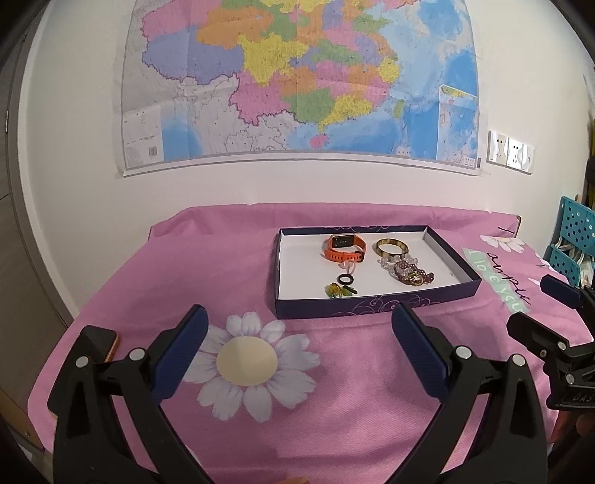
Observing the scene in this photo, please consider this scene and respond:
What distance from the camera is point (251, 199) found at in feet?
1.636

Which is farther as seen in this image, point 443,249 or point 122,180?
point 122,180

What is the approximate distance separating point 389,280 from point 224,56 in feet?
1.759

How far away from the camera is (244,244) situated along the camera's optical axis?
0.425 metres

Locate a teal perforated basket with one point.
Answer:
[574, 238]

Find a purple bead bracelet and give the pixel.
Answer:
(411, 275)

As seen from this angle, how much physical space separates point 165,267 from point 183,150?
0.890ft

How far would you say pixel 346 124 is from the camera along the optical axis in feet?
1.381

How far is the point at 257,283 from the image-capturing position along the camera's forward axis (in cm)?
32.0

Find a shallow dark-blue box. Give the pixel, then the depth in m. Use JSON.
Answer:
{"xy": [376, 306], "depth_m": 0.258}

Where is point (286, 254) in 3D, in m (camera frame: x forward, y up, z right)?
(0.386, -0.023, -0.022)

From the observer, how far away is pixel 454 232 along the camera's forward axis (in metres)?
0.431

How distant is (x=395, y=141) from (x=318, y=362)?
446 millimetres

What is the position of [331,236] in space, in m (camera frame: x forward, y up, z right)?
(0.395, 0.007, 0.056)

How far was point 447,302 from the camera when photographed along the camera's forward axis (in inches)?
10.48

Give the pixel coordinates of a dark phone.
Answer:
[99, 344]

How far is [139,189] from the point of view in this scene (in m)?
0.483

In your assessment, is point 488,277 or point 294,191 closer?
point 488,277

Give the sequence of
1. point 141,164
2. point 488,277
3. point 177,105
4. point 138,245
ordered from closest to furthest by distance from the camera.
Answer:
1. point 488,277
2. point 177,105
3. point 141,164
4. point 138,245

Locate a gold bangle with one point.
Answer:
[391,247]

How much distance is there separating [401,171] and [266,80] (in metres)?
0.349

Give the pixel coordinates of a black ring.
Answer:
(345, 278)

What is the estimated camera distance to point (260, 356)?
0.211 metres
